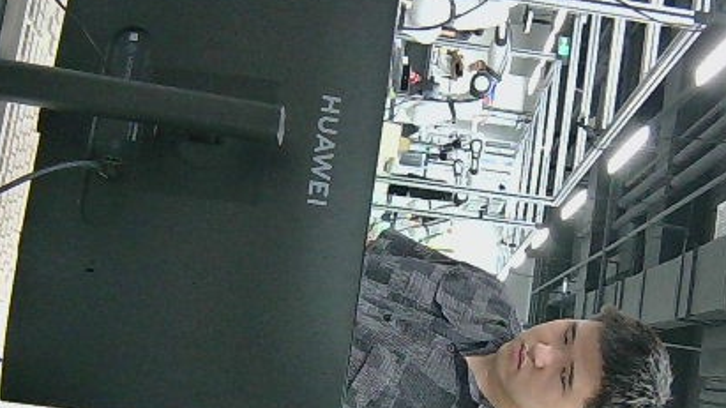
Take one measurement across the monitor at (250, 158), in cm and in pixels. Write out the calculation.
Physical span ≈ 32.2 cm
Opposite edges: (40, 129), (373, 176)
Apparent span = √((373 − 40)² + (176 − 129)²) = 336 px
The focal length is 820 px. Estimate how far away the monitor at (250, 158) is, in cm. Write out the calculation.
Depth = focal length × physical span / apparent span = 820 × 32.2 / 336 = 78.6 cm
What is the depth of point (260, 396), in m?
0.76
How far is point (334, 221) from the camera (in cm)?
76.9
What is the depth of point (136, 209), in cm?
77.2
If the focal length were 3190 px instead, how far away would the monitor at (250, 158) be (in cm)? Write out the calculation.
Depth = focal length × physical span / apparent span = 3190 × 32.2 / 336 = 305.7 cm
